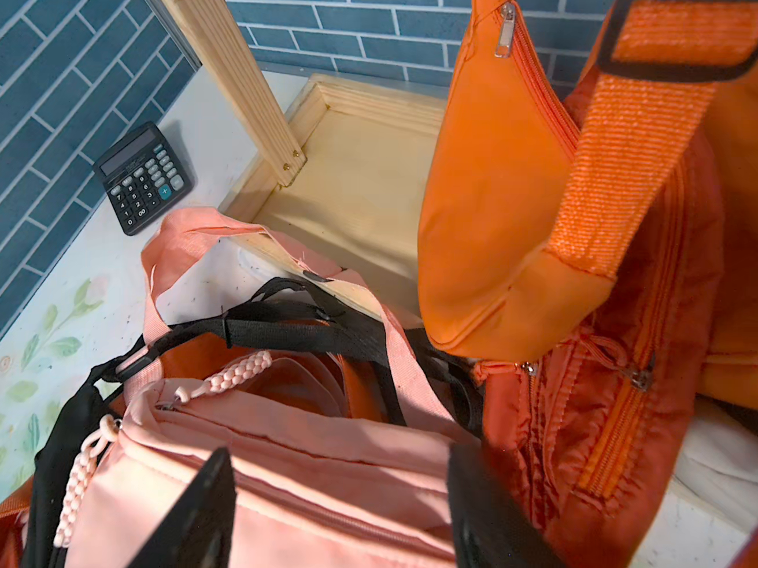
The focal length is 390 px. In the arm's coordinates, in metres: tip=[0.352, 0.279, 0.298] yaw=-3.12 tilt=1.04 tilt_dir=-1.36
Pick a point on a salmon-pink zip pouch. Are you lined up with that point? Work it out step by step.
Salmon-pink zip pouch: pixel (280, 467)
Where the gripper would land if it went straight down: (415, 482)
Gap right in the image ≈ -0.074 m
Gap up in the image ≈ 0.007 m
Image right, in the arm's axes = (cos(yaw), sin(yaw)) = (cos(-3.12), sin(-3.12)) = (-1.000, -0.022)
Image up, in the arm's axes = (-sin(yaw), cos(yaw)) = (0.022, -1.000)
Move = gap right · image right + gap up · image up = -0.074 · (-1.000, -0.022) + 0.007 · (0.022, -1.000) = (0.074, -0.005) m
Goal = tip + move = (0.352, 0.279) + (0.074, -0.005) = (0.426, 0.274) m
Length of the move = √(0.074² + (-0.005)²) = 0.074 m
Lined up (within 0.02 m)? 0.074 ≥ 0.02, so no
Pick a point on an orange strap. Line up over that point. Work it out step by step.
Orange strap: pixel (639, 131)
Where the gripper would land if it went straight down: (415, 482)
Gap right in the image ≈ 0.090 m
Gap up in the image ≈ 0.074 m
Image right, in the arm's axes = (cos(yaw), sin(yaw)) = (cos(-3.12), sin(-3.12)) = (-1.000, -0.022)
Image up, in the arm's axes = (-sin(yaw), cos(yaw)) = (0.022, -1.000)
Move = gap right · image right + gap up · image up = 0.090 · (-1.000, -0.022) + 0.074 · (0.022, -1.000) = (-0.088, -0.076) m
Goal = tip + move = (0.352, 0.279) + (-0.088, -0.076) = (0.264, 0.203) m
Length of the move = √((-0.088)² + (-0.076)²) = 0.116 m
Lined up to begin with (within 0.02 m)? 0.116 ≥ 0.02, so no
